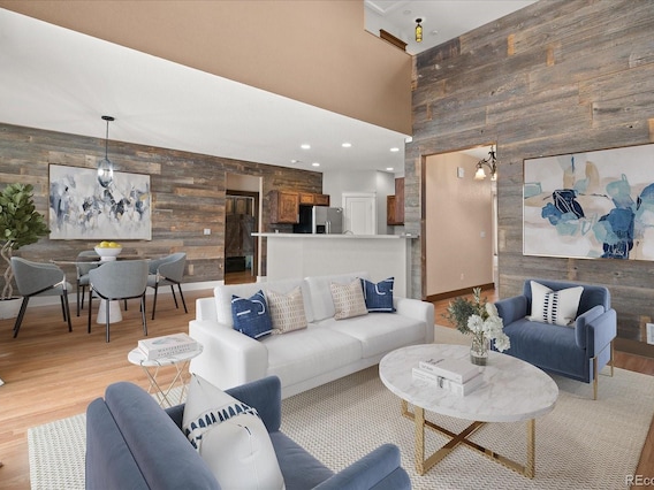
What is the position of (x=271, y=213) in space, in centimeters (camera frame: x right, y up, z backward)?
(-131, 75, -842)

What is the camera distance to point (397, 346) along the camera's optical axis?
9.77ft

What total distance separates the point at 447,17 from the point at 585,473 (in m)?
5.99

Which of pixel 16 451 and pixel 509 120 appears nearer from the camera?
pixel 16 451

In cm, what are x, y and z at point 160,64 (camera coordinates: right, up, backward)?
(-159, 172, -344)

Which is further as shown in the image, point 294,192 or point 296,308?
point 294,192

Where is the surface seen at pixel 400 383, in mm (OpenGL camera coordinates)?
(395, -748, -1921)

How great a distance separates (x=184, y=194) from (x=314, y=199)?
303 cm

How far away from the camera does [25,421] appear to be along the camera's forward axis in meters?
2.37

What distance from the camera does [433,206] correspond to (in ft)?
20.1

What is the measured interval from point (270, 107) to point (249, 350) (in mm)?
3314

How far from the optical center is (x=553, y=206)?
13.9 feet

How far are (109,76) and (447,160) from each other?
5212 mm

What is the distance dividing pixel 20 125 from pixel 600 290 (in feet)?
25.4

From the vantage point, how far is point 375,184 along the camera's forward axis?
8.75 metres

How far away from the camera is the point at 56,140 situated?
19.0ft

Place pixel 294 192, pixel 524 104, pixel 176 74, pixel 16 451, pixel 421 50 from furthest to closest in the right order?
pixel 294 192
pixel 421 50
pixel 524 104
pixel 176 74
pixel 16 451

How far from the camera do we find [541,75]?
14.1ft

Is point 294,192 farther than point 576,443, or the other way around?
point 294,192

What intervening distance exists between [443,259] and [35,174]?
6843 millimetres

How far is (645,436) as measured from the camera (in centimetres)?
214

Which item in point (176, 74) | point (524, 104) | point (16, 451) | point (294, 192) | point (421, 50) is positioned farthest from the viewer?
point (294, 192)

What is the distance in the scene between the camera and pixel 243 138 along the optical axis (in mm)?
6093
